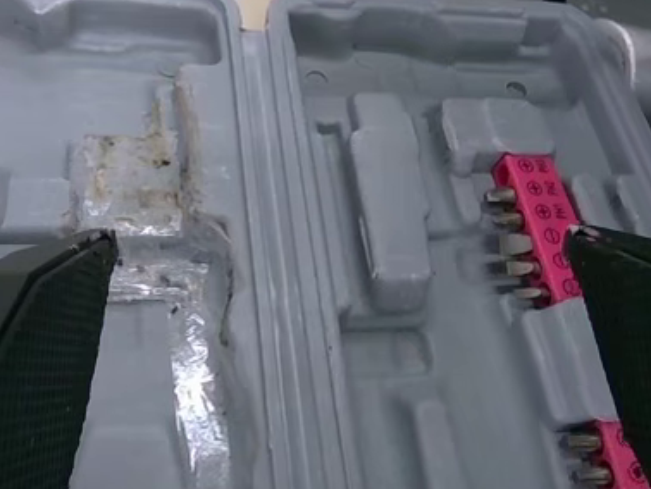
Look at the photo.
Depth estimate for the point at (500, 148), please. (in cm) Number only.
20.4
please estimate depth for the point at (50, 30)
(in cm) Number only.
19.9
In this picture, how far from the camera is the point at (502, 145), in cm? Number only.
20.4
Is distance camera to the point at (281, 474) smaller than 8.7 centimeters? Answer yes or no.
No.
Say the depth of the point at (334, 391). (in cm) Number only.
16.4
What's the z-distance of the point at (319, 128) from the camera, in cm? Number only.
20.2
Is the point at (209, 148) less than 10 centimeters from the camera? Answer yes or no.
No.
